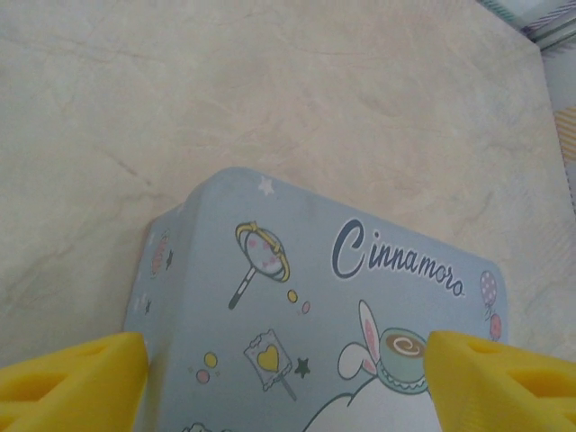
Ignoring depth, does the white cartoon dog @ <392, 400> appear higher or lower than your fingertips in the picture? Lower
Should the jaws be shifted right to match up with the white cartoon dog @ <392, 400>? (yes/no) Yes
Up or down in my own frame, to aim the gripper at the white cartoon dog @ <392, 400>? Down
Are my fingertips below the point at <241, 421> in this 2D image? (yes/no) No
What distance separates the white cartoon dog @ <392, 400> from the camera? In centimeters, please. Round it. Approximately 13 cm
